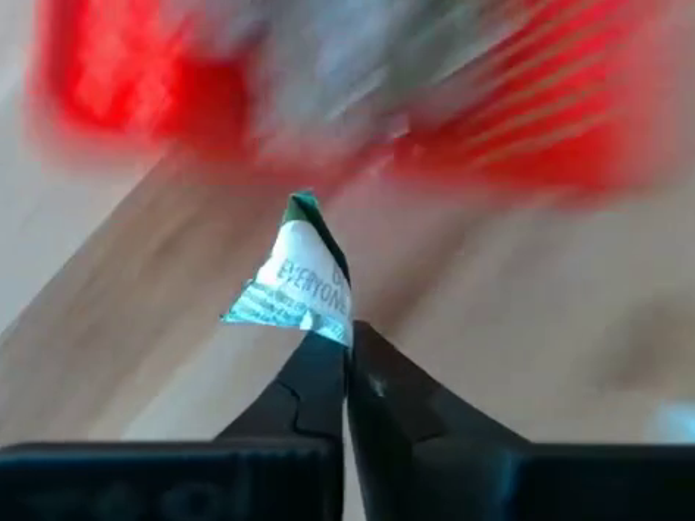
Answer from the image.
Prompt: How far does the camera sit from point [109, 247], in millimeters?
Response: 128 mm

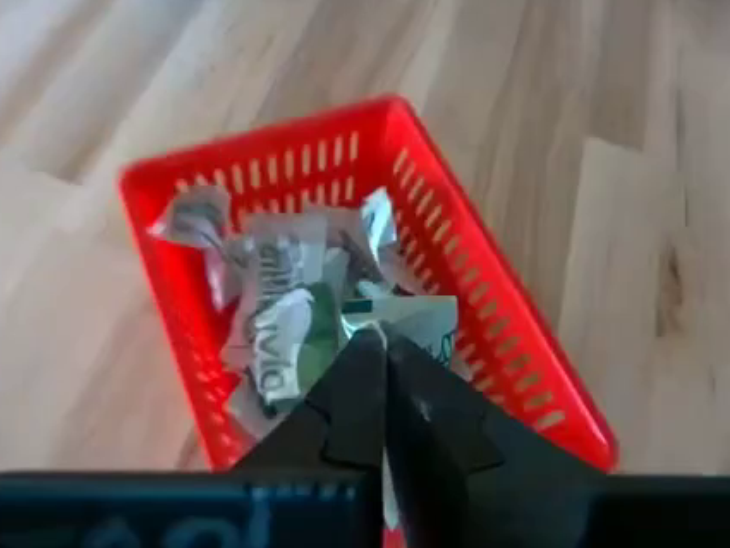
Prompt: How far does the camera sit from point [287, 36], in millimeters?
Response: 316 mm

